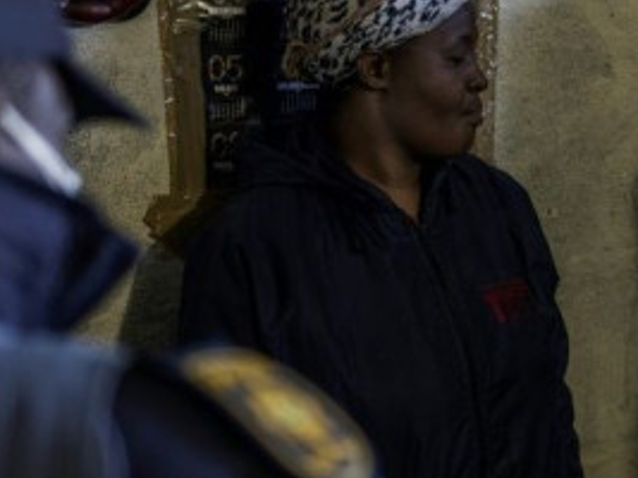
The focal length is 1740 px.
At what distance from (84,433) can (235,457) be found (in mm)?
87

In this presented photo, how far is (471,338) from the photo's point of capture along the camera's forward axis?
2.30m

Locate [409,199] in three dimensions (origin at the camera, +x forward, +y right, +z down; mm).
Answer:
(2366, 123, -54)

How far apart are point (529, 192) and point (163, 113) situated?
631 mm

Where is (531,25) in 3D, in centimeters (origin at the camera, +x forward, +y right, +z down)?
(265, 32, -33)

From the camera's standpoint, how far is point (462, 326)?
2.30 meters

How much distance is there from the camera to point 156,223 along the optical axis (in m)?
2.39

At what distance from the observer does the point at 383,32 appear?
2265mm

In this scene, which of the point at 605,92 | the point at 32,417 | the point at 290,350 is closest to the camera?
the point at 32,417

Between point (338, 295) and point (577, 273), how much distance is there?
0.65 meters

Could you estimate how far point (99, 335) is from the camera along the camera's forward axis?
2.40 m

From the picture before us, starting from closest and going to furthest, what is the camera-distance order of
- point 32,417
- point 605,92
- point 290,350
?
1. point 32,417
2. point 290,350
3. point 605,92

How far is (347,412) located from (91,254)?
1.17 metres

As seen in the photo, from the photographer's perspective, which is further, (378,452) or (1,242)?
(378,452)

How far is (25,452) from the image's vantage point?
85cm

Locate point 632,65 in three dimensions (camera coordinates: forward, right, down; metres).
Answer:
(2.75, 0.50, -0.28)

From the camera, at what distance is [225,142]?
7.93 ft

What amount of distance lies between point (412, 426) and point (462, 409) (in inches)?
3.2

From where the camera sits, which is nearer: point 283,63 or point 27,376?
point 27,376

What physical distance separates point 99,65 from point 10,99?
1.29 m

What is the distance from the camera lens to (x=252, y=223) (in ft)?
7.32

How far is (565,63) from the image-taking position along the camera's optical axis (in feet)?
8.82

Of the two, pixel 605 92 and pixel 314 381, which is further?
pixel 605 92
